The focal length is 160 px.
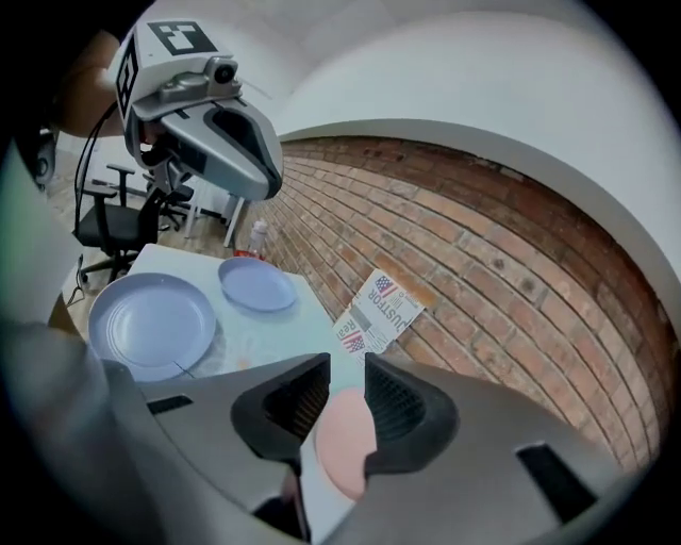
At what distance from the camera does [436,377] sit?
0.070 metres

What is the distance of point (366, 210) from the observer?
566mm

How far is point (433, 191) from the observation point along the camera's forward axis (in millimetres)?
415

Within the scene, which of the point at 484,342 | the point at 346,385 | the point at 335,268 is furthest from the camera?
the point at 335,268

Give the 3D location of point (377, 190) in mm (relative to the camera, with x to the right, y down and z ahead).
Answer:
(118, -320, 548)

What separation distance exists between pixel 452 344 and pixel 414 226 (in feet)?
1.106

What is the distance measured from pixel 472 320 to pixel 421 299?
0.451ft

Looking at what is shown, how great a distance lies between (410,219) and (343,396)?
1.683 ft

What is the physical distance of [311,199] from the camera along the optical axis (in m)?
0.815

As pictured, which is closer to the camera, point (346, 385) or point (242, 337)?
point (242, 337)

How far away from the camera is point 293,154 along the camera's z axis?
114.8 cm

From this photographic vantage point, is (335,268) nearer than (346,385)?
No

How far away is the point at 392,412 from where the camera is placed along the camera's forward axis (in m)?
0.076

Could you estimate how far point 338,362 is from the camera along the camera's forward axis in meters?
0.424

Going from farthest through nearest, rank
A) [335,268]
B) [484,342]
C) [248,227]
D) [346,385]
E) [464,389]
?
[248,227] → [335,268] → [346,385] → [484,342] → [464,389]

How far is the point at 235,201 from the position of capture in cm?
212.2

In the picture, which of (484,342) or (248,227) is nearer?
(484,342)

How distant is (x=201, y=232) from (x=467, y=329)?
2.667m

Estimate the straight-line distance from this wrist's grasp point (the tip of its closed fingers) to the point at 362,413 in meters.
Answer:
0.346

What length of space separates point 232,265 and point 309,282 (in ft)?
1.071

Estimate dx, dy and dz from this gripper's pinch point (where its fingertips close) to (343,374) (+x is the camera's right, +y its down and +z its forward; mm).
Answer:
(2, 206, 289)

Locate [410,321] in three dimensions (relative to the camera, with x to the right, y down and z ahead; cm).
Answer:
(16.2, 11.2, 38.1)

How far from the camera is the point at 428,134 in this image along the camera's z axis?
35.4 cm

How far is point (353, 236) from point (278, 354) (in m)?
0.452

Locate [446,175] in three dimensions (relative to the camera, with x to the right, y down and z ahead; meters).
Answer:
(0.303, -0.305, 0.392)

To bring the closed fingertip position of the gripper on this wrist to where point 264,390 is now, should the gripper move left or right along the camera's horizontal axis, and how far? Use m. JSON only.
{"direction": "left", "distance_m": 0.028}

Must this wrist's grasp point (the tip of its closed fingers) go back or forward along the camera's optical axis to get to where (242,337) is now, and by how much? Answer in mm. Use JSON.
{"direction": "forward", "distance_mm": 203}
